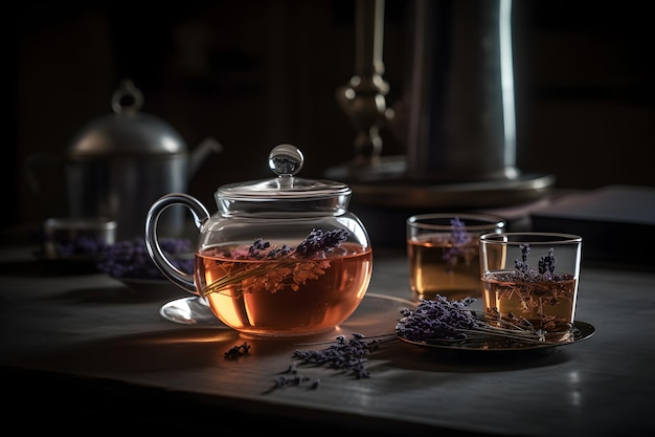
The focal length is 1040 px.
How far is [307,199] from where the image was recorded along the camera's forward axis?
867 mm

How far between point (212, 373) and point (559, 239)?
370mm

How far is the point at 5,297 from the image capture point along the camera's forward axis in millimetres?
1115

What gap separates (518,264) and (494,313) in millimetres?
45

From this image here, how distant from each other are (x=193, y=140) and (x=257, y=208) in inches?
69.8

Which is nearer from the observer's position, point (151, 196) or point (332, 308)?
point (332, 308)

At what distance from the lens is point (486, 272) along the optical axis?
2.91 feet

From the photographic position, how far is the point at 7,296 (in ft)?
3.68

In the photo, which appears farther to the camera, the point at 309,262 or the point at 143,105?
the point at 143,105

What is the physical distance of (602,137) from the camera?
228cm

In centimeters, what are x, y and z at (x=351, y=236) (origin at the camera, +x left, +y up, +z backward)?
(-2, -2, -88)

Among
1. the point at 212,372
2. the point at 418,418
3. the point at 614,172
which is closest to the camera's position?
the point at 418,418

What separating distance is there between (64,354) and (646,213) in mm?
810

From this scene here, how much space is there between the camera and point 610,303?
1051mm

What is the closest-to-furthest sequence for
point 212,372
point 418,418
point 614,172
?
point 418,418
point 212,372
point 614,172

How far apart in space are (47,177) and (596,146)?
134 cm

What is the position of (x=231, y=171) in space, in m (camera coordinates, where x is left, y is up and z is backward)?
(0.24, 0.12, -2.61)

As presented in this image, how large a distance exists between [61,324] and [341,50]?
1602 millimetres

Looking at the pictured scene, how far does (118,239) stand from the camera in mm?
1526

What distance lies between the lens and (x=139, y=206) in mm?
1541

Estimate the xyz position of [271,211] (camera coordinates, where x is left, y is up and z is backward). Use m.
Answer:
(0.05, 0.01, -0.87)

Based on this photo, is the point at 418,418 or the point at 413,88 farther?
the point at 413,88

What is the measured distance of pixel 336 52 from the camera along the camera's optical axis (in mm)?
2475
